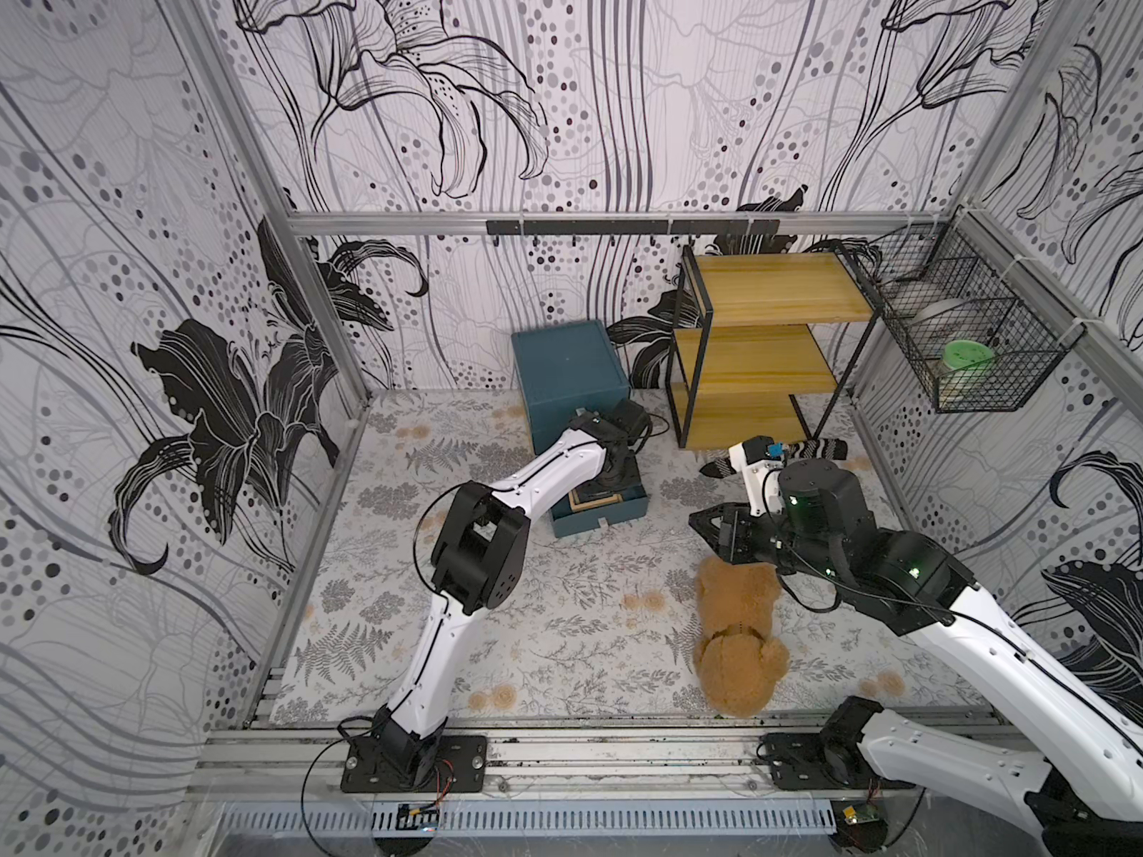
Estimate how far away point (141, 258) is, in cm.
64.6
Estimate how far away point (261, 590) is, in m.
0.904
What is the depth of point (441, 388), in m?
1.267
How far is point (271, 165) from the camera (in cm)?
86.4
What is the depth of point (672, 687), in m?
0.820
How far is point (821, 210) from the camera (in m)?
0.943
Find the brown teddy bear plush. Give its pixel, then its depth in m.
(739, 659), 0.756 m
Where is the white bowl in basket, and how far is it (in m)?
(954, 319), 0.805 m
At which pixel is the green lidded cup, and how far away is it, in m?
(959, 354), 0.809 m
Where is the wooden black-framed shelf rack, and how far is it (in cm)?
(734, 371), 101.6 cm
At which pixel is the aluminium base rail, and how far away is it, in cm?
(238, 760), 77.2 cm
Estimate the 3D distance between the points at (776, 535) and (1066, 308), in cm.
53.7
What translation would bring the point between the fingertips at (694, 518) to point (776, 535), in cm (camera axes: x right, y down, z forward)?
6.3, -0.1, -12.3
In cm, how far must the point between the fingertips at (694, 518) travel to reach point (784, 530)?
14.5
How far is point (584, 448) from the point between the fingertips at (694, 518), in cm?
17.2
